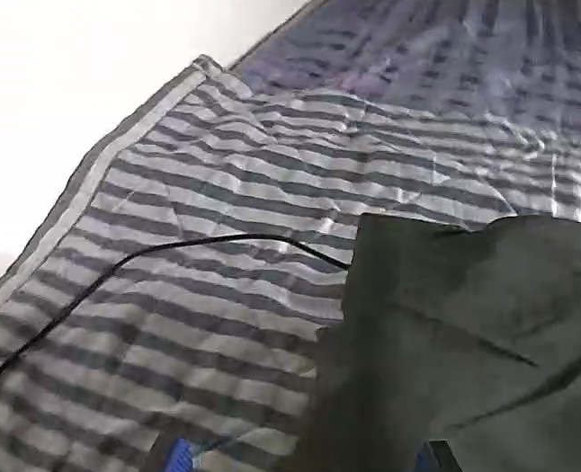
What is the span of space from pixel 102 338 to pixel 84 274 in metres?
0.059

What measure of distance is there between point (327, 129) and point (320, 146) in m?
0.023

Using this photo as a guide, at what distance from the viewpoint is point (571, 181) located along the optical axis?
387mm

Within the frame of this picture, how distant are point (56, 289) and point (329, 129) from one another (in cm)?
25.1

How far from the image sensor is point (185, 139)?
0.429 metres

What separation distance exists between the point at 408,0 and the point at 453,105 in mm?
278

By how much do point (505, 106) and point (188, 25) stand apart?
0.287m

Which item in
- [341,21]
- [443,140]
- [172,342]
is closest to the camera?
[172,342]

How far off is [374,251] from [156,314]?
5.77 inches

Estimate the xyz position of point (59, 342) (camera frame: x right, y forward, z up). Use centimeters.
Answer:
(-14.1, 31.2, -6.2)

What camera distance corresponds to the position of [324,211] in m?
0.387

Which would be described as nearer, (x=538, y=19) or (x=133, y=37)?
(x=133, y=37)

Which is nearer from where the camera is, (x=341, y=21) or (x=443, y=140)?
(x=443, y=140)

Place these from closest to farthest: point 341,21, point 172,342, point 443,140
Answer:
point 172,342
point 443,140
point 341,21

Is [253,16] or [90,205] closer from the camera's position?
[90,205]

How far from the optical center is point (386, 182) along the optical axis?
1.338ft

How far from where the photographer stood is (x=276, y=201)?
395 mm

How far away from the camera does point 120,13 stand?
354mm

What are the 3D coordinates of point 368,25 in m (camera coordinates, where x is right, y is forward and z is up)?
(0.089, 0.609, 0.247)

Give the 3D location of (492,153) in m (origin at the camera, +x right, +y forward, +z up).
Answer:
(0.161, 0.421, 0.069)

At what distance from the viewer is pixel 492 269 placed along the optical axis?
223 millimetres

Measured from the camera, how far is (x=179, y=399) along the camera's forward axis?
279 mm

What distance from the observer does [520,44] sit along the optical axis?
1.876 feet
